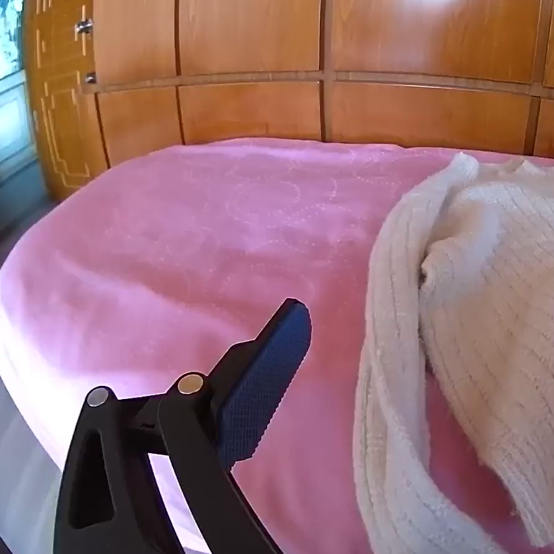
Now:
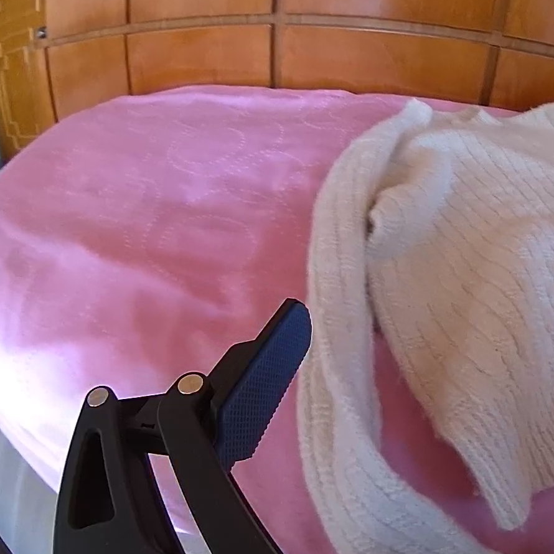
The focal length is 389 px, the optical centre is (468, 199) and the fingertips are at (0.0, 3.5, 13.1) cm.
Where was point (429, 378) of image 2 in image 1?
[475, 413]
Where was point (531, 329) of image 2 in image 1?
out of view
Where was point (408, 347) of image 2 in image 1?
[457, 386]
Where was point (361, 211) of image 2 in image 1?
[414, 263]
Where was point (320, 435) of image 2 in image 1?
[374, 461]
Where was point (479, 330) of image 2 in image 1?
[521, 370]
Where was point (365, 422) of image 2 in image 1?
[416, 449]
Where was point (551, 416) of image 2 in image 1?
out of view
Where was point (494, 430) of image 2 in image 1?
[532, 458]
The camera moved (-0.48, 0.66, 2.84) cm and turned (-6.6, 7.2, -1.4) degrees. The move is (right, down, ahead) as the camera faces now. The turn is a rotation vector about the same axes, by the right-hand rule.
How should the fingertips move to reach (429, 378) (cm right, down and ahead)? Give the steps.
Match in image 1: (475, 413)
Lens distortion: too large to triangulate
Depth: about 23.3 cm
Right of the camera: about -2.5 cm
Down from the camera: about 11.6 cm
Offset = (right, down, depth) - fingertips = (-2.5, 11.6, 23.3) - (0.0, 3.5, 13.1) = (-2.5, 8.1, 10.2) cm
Between the fingers? no
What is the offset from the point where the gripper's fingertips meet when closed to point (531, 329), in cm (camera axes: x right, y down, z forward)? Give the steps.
Match in image 1: out of view, so can't triangulate
Depth: about 27.0 cm
Right of the camera: about 4.6 cm
Down from the camera: about 9.5 cm
Offset = (right, down, depth) - fingertips = (4.6, 9.5, 27.0) - (0.0, 3.5, 13.1) = (4.6, 6.0, 13.9) cm
Between the fingers? no
